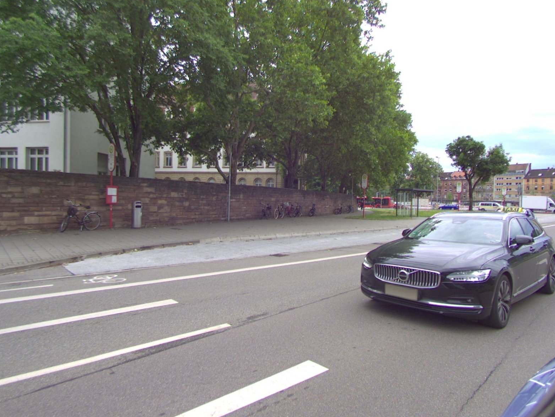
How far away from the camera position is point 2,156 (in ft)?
71.7

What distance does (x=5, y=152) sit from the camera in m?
21.8

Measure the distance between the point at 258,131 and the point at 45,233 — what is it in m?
11.5

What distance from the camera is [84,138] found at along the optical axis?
72.4 ft

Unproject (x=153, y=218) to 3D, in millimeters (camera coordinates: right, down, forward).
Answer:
(-6057, 466, 16932)

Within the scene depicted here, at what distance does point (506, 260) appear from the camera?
4.74m

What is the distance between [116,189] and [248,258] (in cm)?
797

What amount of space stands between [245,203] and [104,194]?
968 cm

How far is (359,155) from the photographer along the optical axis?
2871 cm

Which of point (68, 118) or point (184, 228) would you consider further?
point (68, 118)

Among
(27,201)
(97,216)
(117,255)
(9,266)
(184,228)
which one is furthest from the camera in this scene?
(184,228)

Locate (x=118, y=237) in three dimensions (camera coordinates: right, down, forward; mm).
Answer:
(-5787, 1000, 12530)

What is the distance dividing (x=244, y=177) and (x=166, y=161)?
16568 millimetres

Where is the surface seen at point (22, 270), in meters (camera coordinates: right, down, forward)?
(-5.66, 1.33, 7.54)

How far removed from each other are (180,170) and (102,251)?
56.7 metres

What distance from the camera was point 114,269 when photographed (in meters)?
8.23

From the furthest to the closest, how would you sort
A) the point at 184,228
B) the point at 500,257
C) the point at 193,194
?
the point at 193,194 → the point at 184,228 → the point at 500,257

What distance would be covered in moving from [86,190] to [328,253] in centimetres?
1013

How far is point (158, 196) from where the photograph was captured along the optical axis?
56.2 ft

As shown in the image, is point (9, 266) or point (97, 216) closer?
point (9, 266)

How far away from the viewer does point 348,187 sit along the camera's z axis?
53.7 metres

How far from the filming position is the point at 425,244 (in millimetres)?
5532

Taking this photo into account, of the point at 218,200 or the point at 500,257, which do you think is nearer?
the point at 500,257
